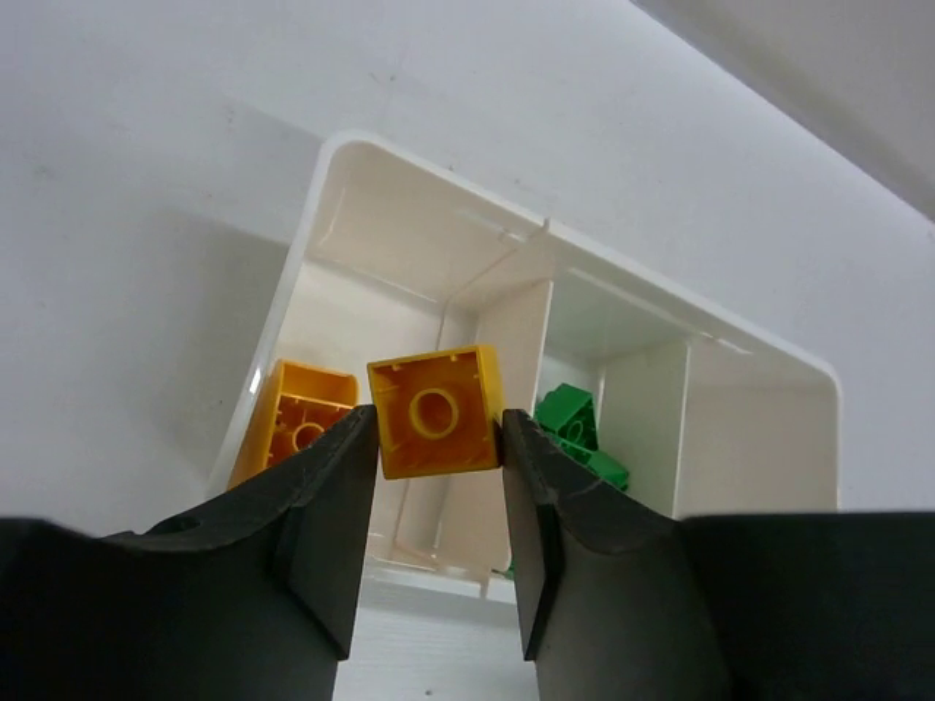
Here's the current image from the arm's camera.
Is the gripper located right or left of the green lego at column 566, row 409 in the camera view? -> left
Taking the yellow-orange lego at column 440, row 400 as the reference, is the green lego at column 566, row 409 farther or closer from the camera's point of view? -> farther
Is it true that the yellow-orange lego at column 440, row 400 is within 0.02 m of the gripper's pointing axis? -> Yes.
